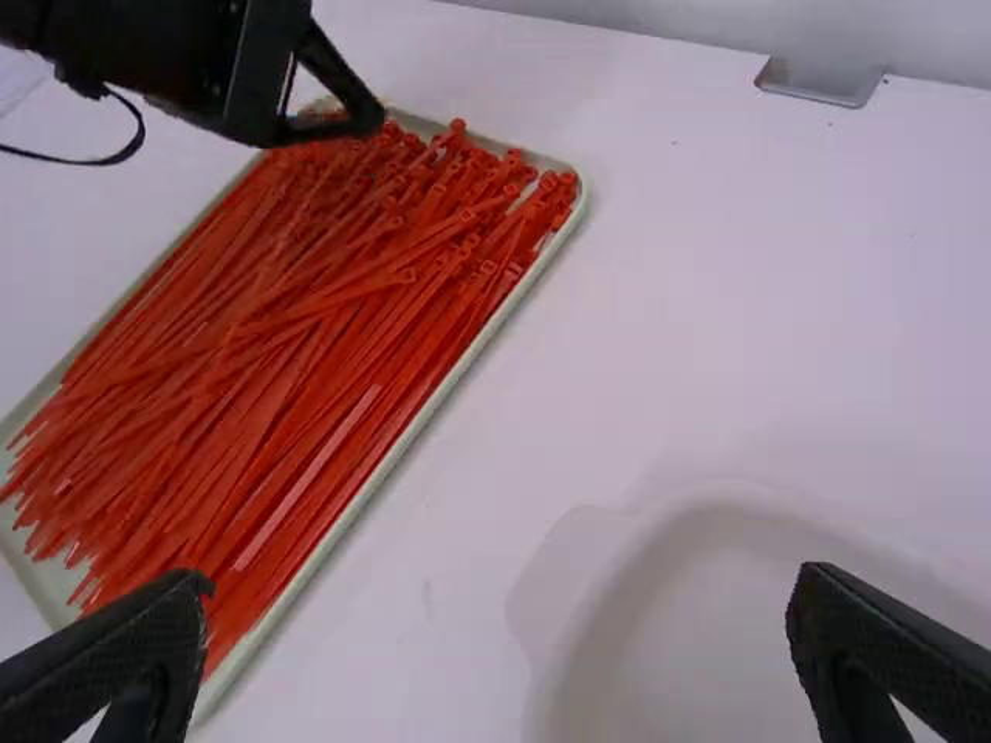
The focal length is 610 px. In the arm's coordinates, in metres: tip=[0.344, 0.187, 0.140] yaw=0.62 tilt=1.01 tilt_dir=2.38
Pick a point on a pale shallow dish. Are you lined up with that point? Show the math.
Pale shallow dish: at (652, 528)
Spot straight below the gripper: (623, 677)
Gap right in the picture ≈ 0.019 m
Gap up in the picture ≈ 0.048 m
Picture right, in the arm's axes = (cos(yaw), sin(yaw)) = (cos(0.62), sin(0.62)) = (0.814, 0.581)
Picture up, in the arm's axes = (-sin(yaw), cos(yaw)) = (-0.581, 0.814)
Move = gap right × picture right + gap up × picture up = 0.019 × (0.814, 0.581) + 0.048 × (-0.581, 0.814) = (-0.012, 0.050) m
Target = tip + move = (0.344, 0.187) + (-0.012, 0.050) = (0.332, 0.237) m
Length of the move = √((-0.012)² + 0.050²) = 0.051 m
Lined up (within 0.02 m)? 0.051 ≥ 0.02, so no
